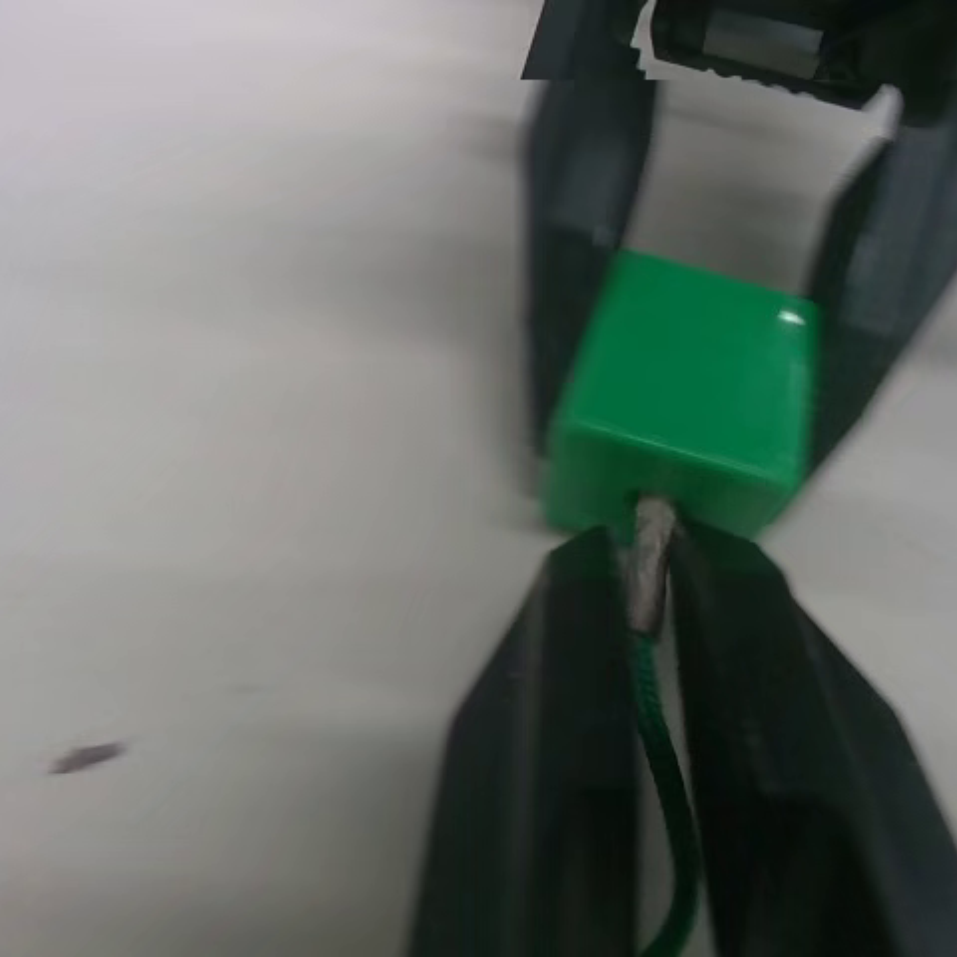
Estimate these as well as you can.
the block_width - 3.1 centimetres
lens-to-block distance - 9.9 centimetres
